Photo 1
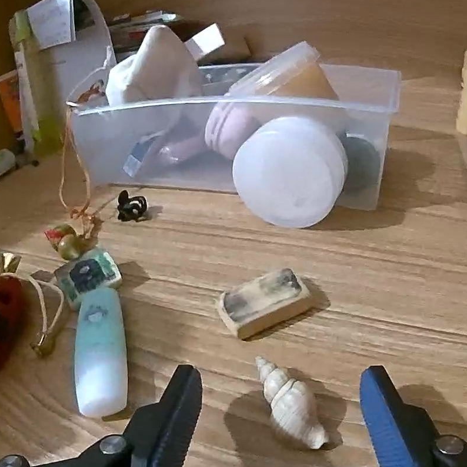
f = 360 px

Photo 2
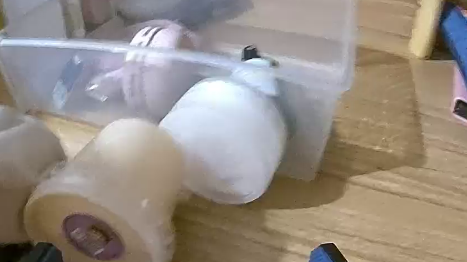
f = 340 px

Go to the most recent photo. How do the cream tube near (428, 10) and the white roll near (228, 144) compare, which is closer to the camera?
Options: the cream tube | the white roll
the white roll
